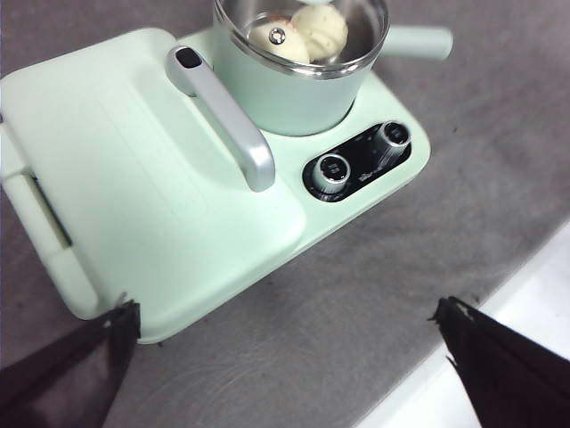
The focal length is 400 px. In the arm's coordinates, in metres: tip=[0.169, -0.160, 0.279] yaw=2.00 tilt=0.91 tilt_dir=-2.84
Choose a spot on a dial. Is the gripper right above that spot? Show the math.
Dial: pixel (334, 168)
Spot straight below the gripper: (243, 405)
Offset right in the picture: about 0.067 m
Offset up in the picture: about 0.190 m
Picture right, in the arm's axes = (cos(yaw), sin(yaw)) = (cos(2.00), sin(2.00)) = (-0.416, 0.909)
Picture up, in the arm's axes = (-sin(yaw), cos(yaw)) = (-0.909, -0.416)
Move = offset right * picture right + offset up * picture up = 0.067 * (-0.416, 0.909) + 0.190 * (-0.909, -0.416) = (-0.201, -0.018) m
Target = tip + move = (0.169, -0.160) + (-0.201, -0.018) = (-0.032, -0.178) m
Distance to move = sqrt((-0.201)^2 + (-0.018)^2) = 0.202 m
Lined up (within 0.02 m)? 0.202 >= 0.02, so no
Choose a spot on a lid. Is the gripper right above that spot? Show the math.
Lid: pixel (303, 35)
Spot straight below the gripper: (243, 405)
Offset right in the picture: about 0.028 m
Offset up in the picture: about 0.289 m
Picture right, in the arm's axes = (cos(yaw), sin(yaw)) = (cos(2.00), sin(2.00)) = (-0.416, 0.909)
Picture up, in the arm's axes = (-sin(yaw), cos(yaw)) = (-0.909, -0.416)
Move = offset right * picture right + offset up * picture up = 0.028 * (-0.416, 0.909) + 0.289 * (-0.909, -0.416) = (-0.274, -0.095) m
Target = tip + move = (0.169, -0.160) + (-0.274, -0.095) = (-0.105, -0.255) m
Distance to move = sqrt((-0.274)^2 + (-0.095)^2) = 0.290 m
Lined up (within 0.02 m)? 0.290 >= 0.02, so no
